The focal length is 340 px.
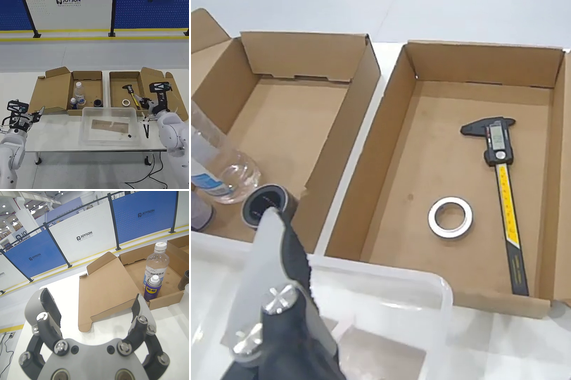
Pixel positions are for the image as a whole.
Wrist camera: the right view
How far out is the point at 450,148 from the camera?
0.430 meters

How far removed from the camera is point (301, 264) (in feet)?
0.360

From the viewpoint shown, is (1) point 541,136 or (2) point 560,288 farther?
(1) point 541,136

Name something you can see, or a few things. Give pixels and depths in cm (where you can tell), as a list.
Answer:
- caliper (504, 189): 37.0 cm
- metal ring (450, 217)

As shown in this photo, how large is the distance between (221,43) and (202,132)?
24.4 centimetres

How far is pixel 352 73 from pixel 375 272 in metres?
0.337

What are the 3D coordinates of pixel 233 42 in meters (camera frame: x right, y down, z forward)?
(-0.216, -0.219, 0.553)

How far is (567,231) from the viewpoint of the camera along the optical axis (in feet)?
0.898

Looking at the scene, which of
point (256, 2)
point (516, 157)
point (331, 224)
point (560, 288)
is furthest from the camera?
point (256, 2)

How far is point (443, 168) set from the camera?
41.9 cm

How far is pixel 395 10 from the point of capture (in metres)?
1.980

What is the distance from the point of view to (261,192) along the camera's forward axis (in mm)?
387

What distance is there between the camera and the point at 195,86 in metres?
0.521

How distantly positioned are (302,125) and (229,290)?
234mm

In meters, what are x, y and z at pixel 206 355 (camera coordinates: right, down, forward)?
(-0.182, 0.175, 0.392)

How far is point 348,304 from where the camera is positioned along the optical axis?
370 mm

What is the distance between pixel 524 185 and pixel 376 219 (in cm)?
18.0

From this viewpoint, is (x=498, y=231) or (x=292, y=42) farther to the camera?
(x=292, y=42)
